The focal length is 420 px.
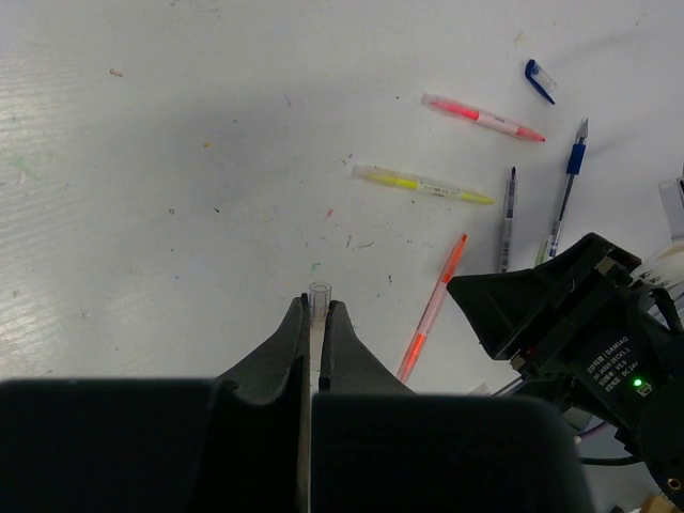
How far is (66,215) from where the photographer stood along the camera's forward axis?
0.710 ft

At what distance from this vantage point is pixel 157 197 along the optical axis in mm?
236

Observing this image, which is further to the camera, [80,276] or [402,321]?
[402,321]

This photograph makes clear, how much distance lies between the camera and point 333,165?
0.937 ft

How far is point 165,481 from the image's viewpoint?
0.100 ft

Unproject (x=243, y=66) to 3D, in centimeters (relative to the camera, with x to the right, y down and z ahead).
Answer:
(-5.7, -11.2, 24.1)

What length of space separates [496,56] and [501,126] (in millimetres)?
55

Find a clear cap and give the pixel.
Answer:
(319, 291)

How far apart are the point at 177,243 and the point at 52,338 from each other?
8.4cm

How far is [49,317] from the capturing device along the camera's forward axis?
0.224 meters

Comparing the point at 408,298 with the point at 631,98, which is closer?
the point at 408,298

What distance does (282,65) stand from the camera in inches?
9.95

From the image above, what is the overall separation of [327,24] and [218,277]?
0.568ft

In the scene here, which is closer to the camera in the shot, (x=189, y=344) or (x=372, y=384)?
(x=372, y=384)

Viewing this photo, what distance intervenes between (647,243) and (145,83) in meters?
0.588

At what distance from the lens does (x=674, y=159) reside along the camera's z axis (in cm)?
51.2

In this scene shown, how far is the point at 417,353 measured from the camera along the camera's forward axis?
36.6 cm

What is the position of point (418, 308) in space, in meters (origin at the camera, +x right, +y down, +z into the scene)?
(0.066, 0.042, 0.357)
